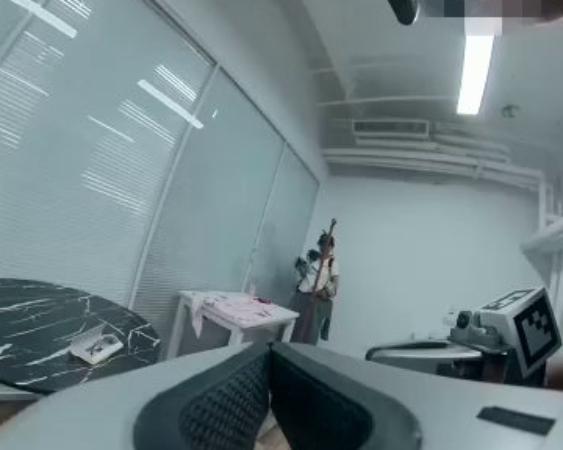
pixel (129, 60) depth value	98 centimeters
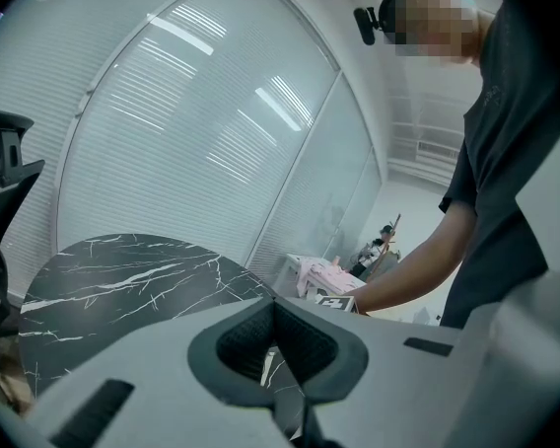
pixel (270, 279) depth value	120 centimeters
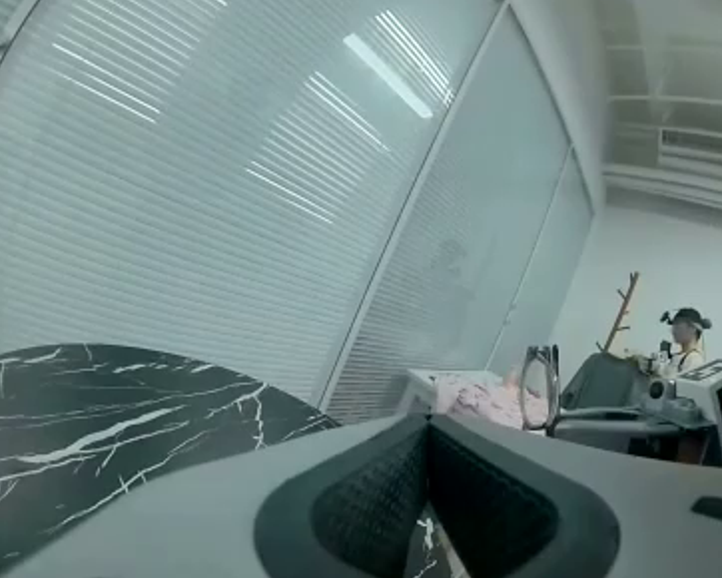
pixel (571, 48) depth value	118 centimeters
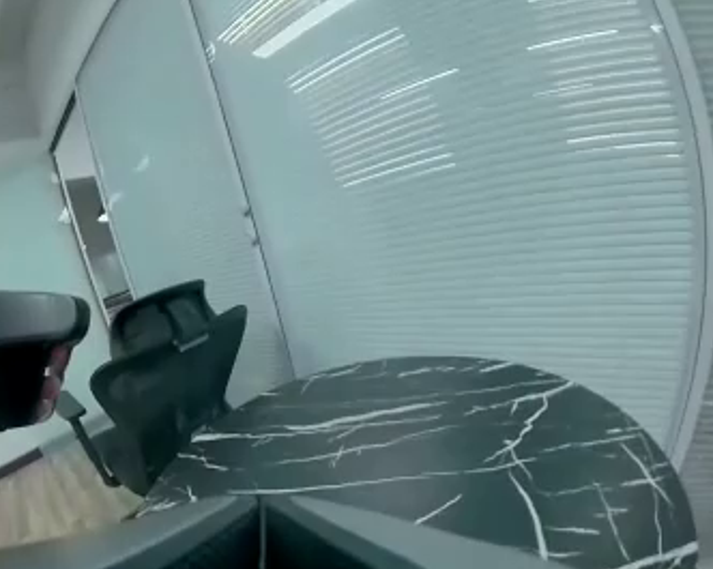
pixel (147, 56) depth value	100 centimeters
